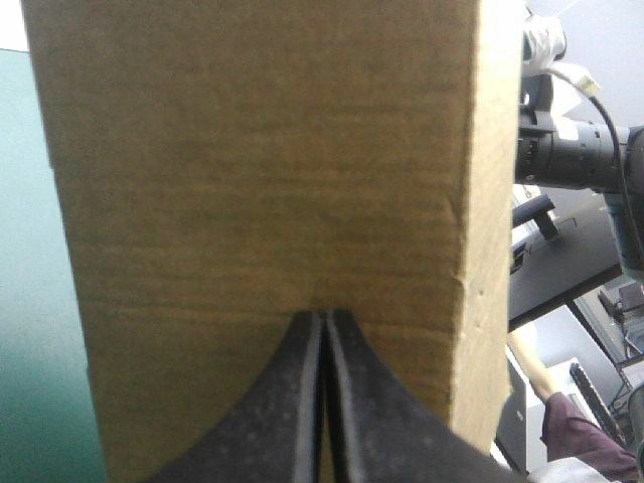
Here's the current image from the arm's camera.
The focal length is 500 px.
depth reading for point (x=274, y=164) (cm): 11.4
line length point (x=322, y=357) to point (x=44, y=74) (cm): 9.4
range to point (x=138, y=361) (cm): 13.8
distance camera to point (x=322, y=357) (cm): 10.1
